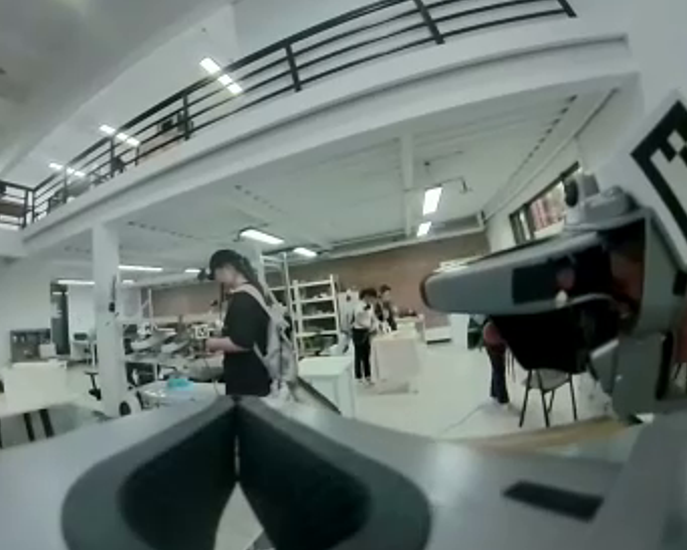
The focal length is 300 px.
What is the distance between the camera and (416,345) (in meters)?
4.326

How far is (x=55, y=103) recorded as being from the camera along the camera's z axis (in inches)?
129.43

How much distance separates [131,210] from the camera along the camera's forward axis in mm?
2598

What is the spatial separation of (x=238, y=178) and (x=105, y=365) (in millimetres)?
2610

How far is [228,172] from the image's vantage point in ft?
7.784

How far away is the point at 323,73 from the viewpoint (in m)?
2.468

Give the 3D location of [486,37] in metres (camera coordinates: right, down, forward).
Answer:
(1.215, -1.720, 1.983)

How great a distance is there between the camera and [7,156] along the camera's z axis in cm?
368.6

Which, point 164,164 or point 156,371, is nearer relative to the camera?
point 164,164

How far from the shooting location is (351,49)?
95.60 inches

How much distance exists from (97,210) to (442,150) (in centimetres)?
416.0

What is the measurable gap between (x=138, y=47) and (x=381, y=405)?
595.7 centimetres

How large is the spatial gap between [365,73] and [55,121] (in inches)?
215.09

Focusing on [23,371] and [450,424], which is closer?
[23,371]

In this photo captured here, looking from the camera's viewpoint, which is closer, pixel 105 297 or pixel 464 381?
pixel 105 297

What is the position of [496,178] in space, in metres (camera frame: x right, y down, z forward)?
(2.595, -1.520, 5.006)

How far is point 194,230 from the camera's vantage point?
4.635 metres

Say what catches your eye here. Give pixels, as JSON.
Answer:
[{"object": "person", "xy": [242, 331]}]
